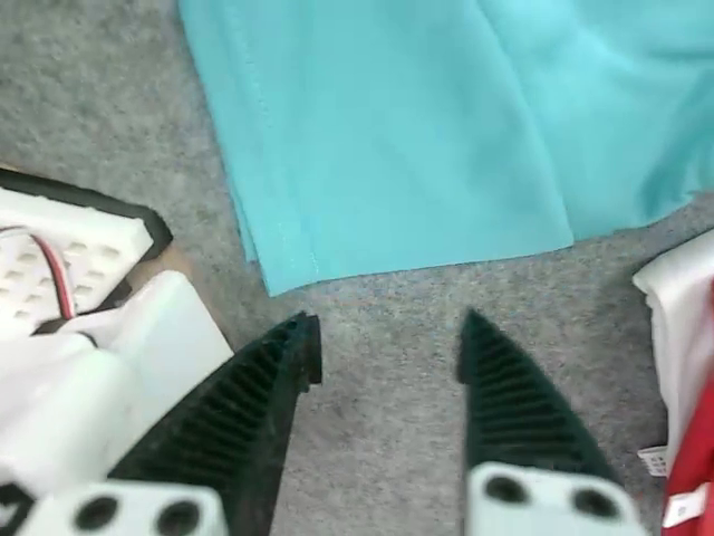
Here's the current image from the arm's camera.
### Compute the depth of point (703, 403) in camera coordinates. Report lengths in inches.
About 6.3 inches

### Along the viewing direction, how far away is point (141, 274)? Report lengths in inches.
About 6.8 inches

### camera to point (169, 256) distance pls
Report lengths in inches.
About 6.7 inches

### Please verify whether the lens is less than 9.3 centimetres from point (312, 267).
No

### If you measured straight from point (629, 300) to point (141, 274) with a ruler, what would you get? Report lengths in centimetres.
About 17.1 centimetres

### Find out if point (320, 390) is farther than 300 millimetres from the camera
No

